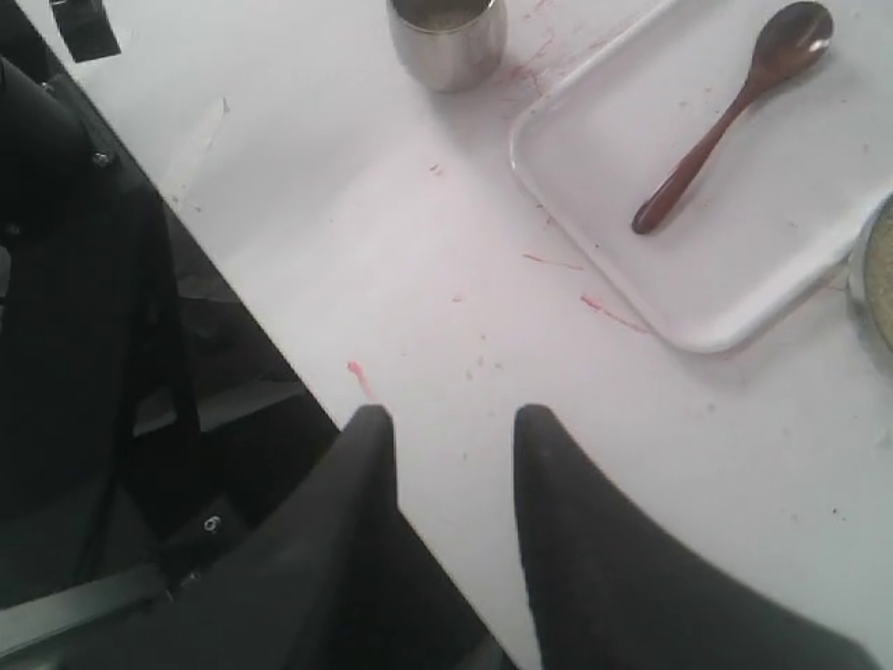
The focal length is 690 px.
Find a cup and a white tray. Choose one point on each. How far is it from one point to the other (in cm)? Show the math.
Cup: at (448, 41), depth ≈ 38.5 cm
White tray: at (779, 203), depth ≈ 40.3 cm
Offset in the image plane ≈ 21.1 cm
Depth offset = 40.3 − 38.5 = 1.8 cm
Straight-line distance = √(offset in the image plane² + depth offset²) = √(21.1² + 1.8²) = 21.2 cm
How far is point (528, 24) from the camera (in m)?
0.46
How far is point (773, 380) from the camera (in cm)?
37.8
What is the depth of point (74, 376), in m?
0.45
